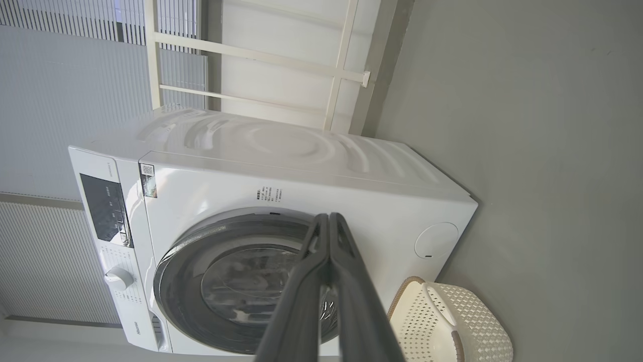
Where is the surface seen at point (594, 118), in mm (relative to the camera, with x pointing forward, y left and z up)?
(350, -410, 90)

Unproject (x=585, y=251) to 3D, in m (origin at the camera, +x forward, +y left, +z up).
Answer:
(0.334, -0.377, -0.103)

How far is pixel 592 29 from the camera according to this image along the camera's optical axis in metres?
0.358

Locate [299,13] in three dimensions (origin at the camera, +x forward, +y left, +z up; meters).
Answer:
(1.006, 0.084, 0.679)

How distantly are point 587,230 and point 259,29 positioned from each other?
3.749 ft

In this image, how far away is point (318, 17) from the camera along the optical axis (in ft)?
3.357

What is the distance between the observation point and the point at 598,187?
0.333 metres

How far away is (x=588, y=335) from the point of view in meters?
0.313

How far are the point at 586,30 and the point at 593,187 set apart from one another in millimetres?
248

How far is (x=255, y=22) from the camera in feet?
3.233

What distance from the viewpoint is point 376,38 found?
1113 mm

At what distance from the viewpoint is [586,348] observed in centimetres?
31.0

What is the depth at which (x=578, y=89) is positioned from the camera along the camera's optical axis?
1.214ft

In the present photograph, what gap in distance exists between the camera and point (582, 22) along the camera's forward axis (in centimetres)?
36.3
